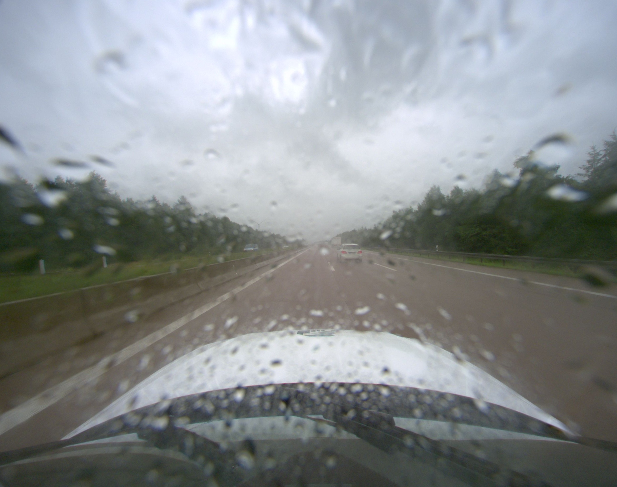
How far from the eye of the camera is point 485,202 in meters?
36.2

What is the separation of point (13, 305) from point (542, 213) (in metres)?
38.5

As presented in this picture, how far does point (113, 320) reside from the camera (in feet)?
13.8

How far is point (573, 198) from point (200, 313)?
36950 millimetres

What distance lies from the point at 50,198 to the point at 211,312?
60.8 m

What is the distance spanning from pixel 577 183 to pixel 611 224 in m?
7.44

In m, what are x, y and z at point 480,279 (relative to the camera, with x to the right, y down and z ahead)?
(6.87, 1.50, 9.50)

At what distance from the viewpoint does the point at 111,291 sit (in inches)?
172

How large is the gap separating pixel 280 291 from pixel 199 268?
2.79 metres

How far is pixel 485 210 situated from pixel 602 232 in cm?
1444

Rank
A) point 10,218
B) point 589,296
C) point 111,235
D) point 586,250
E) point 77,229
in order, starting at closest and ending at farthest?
point 589,296, point 586,250, point 10,218, point 77,229, point 111,235

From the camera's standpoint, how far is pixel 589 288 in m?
7.45

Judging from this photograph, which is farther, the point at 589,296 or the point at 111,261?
the point at 111,261

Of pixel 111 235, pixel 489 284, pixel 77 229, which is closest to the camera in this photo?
pixel 489 284

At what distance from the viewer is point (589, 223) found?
21.9 meters

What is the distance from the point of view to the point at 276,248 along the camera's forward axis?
952 inches

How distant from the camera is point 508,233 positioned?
32.0m

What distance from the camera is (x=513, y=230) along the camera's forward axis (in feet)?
103

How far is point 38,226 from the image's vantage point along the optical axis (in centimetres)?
3870

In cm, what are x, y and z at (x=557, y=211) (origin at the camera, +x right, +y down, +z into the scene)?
(2762, -345, 2608)

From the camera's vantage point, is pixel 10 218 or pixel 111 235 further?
pixel 111 235

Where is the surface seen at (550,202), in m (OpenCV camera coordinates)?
(27.00, -4.49, 26.17)

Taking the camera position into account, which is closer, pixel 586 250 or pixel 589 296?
pixel 589 296
